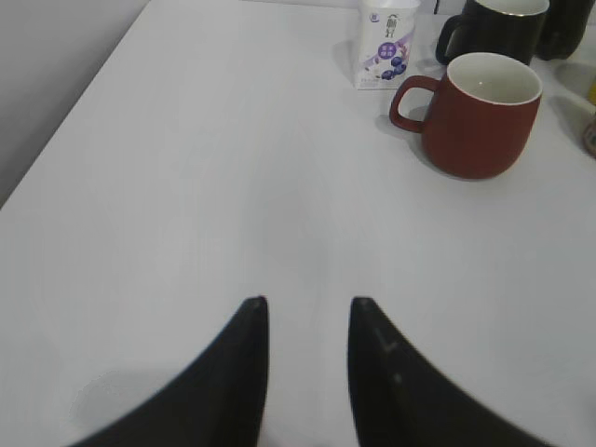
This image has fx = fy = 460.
From the viewpoint of this photo, the spot at pixel (571, 258) is 36.2 cm away.
For the spot at pixel (305, 333) versus the spot at pixel (200, 383), closer to the camera is the spot at pixel (200, 383).
The depth at the spot at pixel (81, 99) is 48.1 cm.
The spot at pixel (575, 234) sits 37.9 cm from the camera.
The spot at pixel (426, 398) sits 7.4 cm from the camera.
A straight line from the spot at pixel (575, 234) to the spot at pixel (305, 333) would be 24.0 cm long.
